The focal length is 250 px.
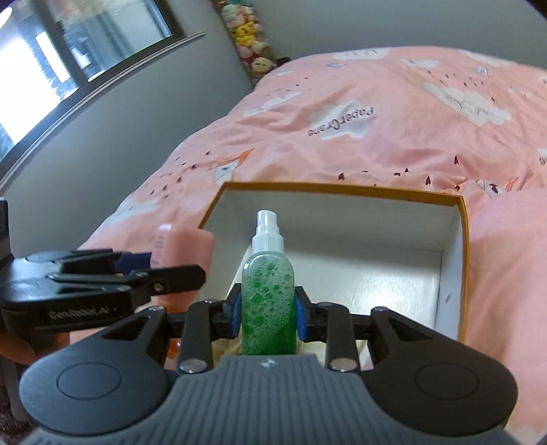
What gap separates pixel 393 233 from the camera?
0.980ft

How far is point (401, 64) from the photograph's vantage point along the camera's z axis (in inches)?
22.13

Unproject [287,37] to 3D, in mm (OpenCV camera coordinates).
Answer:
(149, -1556, 1634)

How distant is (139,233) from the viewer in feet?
1.307

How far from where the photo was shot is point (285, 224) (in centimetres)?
37.8

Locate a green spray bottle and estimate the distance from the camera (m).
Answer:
[268, 294], 0.125 m

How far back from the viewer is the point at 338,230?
33.8 cm

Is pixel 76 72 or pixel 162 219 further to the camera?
pixel 76 72

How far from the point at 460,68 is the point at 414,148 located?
1.724 feet

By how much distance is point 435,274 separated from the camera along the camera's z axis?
0.276 meters

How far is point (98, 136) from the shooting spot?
1108mm

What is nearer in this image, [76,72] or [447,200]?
[447,200]

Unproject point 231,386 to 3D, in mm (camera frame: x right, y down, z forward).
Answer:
(-8, 34, 49)

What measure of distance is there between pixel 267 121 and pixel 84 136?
107.6 cm

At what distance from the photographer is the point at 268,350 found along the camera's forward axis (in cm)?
11.6

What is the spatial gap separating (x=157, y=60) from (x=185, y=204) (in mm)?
1401

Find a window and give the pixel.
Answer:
[51,68]

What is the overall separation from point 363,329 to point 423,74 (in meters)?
0.734

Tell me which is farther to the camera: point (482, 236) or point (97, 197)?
point (97, 197)
